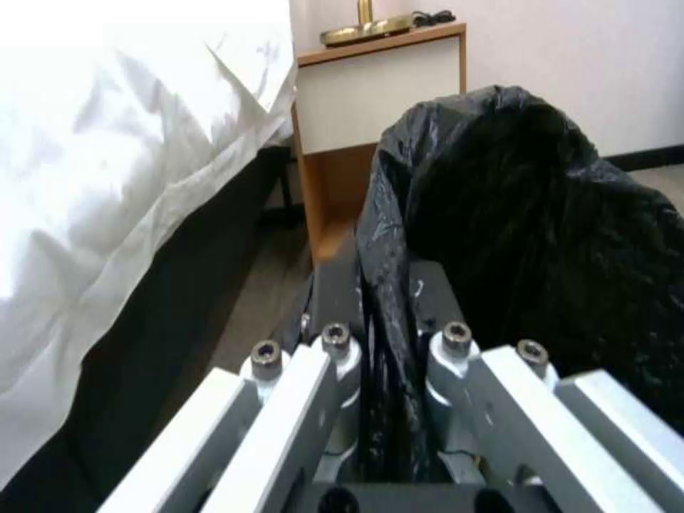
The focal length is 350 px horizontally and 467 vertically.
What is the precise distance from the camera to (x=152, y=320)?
0.411 metres

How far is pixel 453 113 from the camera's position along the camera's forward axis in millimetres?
154

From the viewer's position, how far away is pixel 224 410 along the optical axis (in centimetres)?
7.3

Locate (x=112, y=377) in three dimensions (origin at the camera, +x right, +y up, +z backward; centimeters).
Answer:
(-22.9, -9.4, -34.3)

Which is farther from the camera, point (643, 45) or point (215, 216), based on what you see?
point (643, 45)

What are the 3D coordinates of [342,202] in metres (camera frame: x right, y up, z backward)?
(0.006, 0.132, -1.207)

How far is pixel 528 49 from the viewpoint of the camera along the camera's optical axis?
1070mm

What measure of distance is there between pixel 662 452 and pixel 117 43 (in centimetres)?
42.2

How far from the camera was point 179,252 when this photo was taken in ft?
1.547

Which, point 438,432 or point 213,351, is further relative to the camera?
point 213,351

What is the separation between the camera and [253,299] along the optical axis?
968 millimetres

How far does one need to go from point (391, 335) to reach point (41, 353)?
227mm

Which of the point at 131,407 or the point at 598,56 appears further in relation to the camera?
the point at 598,56

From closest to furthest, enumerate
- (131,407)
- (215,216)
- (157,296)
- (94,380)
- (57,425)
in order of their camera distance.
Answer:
(57,425), (94,380), (131,407), (157,296), (215,216)

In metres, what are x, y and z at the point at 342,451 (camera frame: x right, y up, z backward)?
(0.001, -0.041, -0.095)

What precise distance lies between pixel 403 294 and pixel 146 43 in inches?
15.49

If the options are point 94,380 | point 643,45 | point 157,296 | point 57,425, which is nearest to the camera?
point 57,425

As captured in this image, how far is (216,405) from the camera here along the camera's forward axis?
7.4cm

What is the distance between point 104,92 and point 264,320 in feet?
2.079

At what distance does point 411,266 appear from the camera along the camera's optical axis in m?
0.121

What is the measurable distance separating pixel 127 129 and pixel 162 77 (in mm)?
87

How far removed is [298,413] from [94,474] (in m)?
0.357

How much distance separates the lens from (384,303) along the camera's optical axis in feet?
0.352
